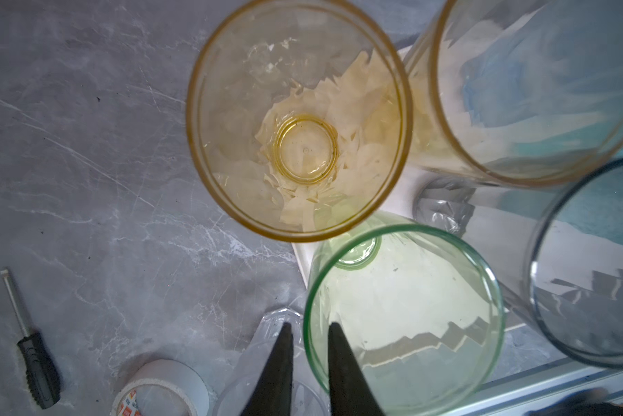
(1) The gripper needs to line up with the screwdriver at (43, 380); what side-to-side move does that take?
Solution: From here, 0.281 m left.
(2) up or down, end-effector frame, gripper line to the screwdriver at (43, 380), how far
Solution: Shift 0.179 m down to line up.
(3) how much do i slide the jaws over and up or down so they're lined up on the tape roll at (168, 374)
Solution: Slide 0.146 m left and 0.168 m down.
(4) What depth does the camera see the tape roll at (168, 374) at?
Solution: Its depth is about 0.241 m.
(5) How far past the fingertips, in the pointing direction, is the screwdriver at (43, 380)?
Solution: Roughly 0.084 m ahead of the tips.
